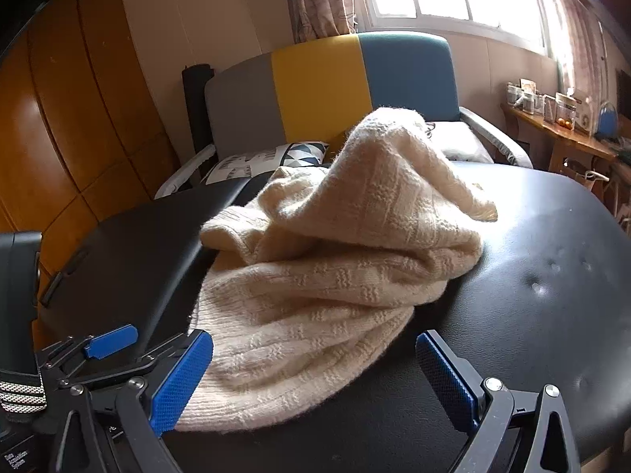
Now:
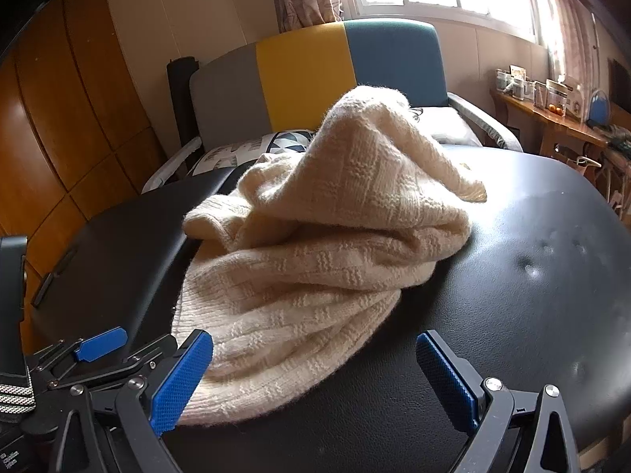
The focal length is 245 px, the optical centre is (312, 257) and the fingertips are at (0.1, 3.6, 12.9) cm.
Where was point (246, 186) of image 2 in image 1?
[266, 201]
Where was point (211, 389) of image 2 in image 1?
[228, 397]
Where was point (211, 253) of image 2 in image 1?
[229, 264]
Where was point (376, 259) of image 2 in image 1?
[392, 278]
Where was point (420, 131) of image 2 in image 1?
[438, 155]
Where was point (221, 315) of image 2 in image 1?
[239, 326]
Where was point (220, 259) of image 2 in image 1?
[239, 271]
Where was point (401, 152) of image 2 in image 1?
[420, 175]
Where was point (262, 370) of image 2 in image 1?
[279, 380]
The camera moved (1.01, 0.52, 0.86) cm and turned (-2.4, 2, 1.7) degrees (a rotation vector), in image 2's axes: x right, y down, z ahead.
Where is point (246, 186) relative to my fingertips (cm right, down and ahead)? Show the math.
Match in image 1: (266, 201)
Lens distortion: too large to triangulate
Depth ≈ 26.2 cm
Right of the camera ≈ -7.4 cm
Down from the camera ≈ -8.0 cm
From the fingertips = (right, down, depth) − fingertips = (-7.4, -8.0, 26.2) − (0.1, 3.6, 12.9) = (-7.5, -11.6, 13.3) cm
Is that point where the fingertips would close? no
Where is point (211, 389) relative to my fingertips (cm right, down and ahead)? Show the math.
Match in image 1: (228, 397)
Lens distortion: too large to triangulate
Depth ≈ 16.5 cm
Right of the camera ≈ -8.2 cm
Down from the camera ≈ 10.6 cm
From the fingertips = (right, down, depth) − fingertips = (-8.2, 10.6, 16.5) − (0.1, 3.6, 12.9) = (-8.3, 7.0, 3.6) cm
Is that point where the fingertips would close? no
